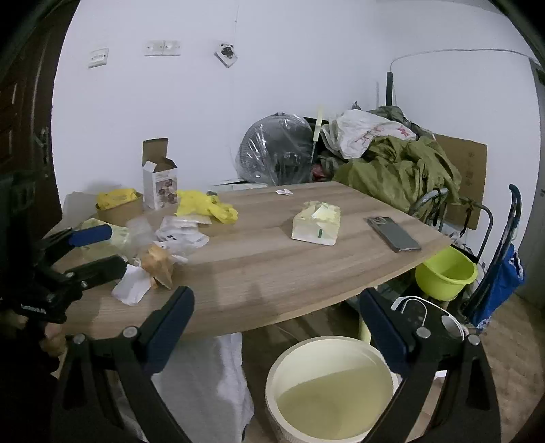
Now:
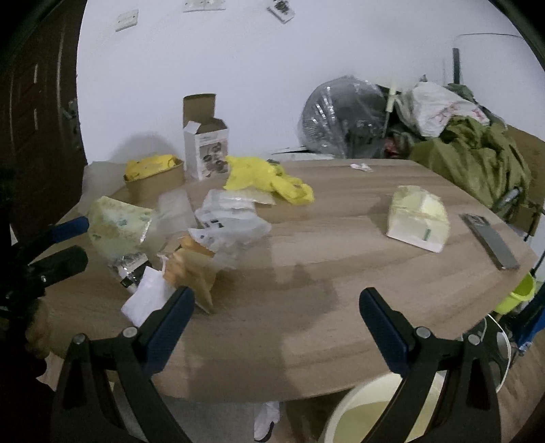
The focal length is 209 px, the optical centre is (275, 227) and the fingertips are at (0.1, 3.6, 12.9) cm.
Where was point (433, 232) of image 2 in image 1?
[324, 231]
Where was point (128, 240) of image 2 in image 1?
[110, 250]
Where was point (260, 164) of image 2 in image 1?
[199, 195]
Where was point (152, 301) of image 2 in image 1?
[134, 285]
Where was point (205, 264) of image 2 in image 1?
[166, 259]
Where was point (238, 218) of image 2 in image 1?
[186, 234]
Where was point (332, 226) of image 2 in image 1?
[252, 235]
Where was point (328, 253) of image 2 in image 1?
[246, 251]
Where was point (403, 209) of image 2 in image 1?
[301, 217]
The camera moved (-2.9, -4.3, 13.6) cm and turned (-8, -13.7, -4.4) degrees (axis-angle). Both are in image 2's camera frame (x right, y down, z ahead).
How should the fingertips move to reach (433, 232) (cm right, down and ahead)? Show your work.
Match in image 1: (324, 231)
Lens distortion: too large to triangulate
Depth ≈ 22.9 cm
Right of the camera ≈ 21.8 cm
Down from the camera ≈ 0.6 cm
From the fingertips = (right, down, depth) - fingertips = (21.8, 0.6, 22.9) - (0.1, 3.6, 12.9) = (21.7, -3.0, 10.0) cm
Between the fingers? no
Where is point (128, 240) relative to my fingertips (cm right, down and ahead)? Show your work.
Match in image 1: (110, 250)
Lens distortion: too large to triangulate
Depth ≈ 24.1 cm
Right of the camera ≈ -20.9 cm
Down from the camera ≈ 1.8 cm
From the fingertips = (right, down, depth) - fingertips = (-20.9, 1.8, 24.1) - (0.1, 3.6, 12.9) = (-21.0, -1.8, 11.2) cm
Between the fingers? no
